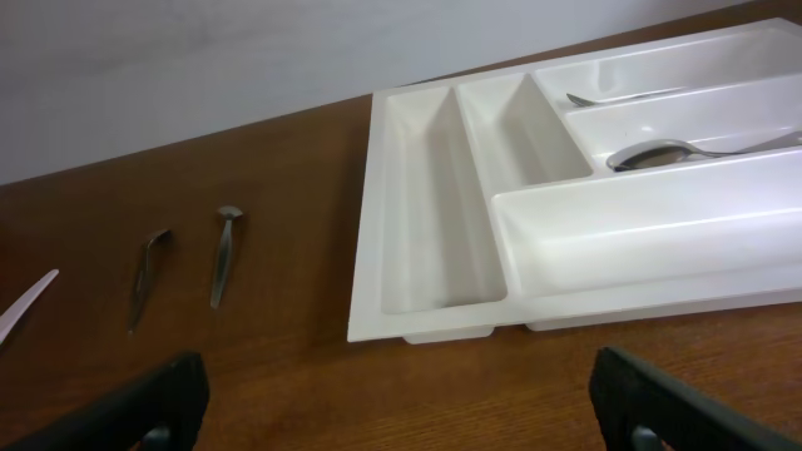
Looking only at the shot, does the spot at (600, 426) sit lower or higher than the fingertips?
lower

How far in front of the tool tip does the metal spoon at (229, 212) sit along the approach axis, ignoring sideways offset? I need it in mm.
303 mm

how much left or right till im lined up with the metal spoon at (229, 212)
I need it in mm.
175 mm to the left

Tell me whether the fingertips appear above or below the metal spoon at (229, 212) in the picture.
below

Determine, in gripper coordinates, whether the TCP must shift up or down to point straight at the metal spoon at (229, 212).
down

